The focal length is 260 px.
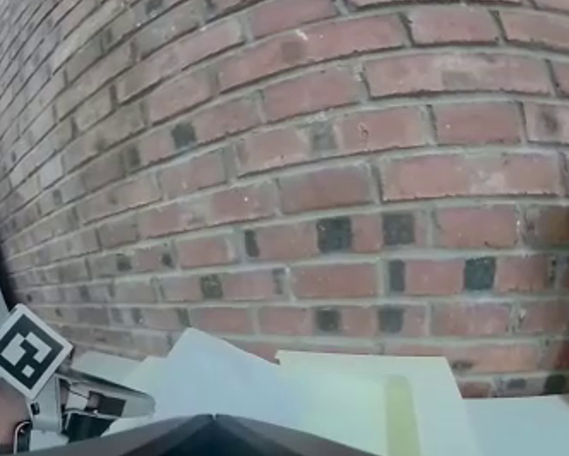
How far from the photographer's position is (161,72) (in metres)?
0.358

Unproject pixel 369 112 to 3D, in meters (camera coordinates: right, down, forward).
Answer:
(0.101, -0.136, 0.311)

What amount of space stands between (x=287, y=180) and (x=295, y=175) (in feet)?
0.041

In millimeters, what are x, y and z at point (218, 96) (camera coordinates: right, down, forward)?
(-82, -183, 346)

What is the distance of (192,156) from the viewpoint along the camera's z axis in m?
0.367

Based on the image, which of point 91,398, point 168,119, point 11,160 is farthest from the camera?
point 11,160

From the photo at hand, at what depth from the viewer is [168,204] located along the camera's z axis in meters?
0.386

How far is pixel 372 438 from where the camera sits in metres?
0.252

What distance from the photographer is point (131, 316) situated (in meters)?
0.447

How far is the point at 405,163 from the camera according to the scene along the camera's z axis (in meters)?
0.310

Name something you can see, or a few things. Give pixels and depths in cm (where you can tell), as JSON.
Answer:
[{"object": "sheet", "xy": [204, 372]}, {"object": "box", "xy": [383, 400], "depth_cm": 30.9}]

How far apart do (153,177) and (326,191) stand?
0.264 metres

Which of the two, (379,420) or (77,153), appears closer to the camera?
(379,420)

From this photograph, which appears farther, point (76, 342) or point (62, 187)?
point (76, 342)

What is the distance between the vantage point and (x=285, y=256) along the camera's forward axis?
356 millimetres

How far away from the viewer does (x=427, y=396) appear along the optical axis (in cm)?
25.6

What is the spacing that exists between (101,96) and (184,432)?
53.3cm

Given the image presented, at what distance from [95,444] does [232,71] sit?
402mm
